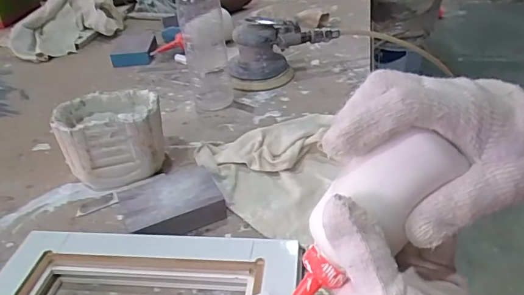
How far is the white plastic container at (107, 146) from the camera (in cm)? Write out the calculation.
Edges: (49, 123), (162, 124)
Actual size ≈ 13.4 cm
Apparent size = sqrt((162 - 49)^2 + (124 - 123)^2) = 113 px
Focal length ≈ 440 px
Depth = focal length * actual size / apparent size = 440 * 13.4 / 113 = 52.2 cm
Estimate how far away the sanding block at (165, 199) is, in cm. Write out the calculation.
Edges: (125, 227), (221, 192)
Actual size ≈ 10.7 cm
Apparent size = sqrt((221 - 125)^2 + (227 - 192)^2) = 102 px
Depth = focal length * actual size / apparent size = 440 * 10.7 / 102 = 46.2 cm
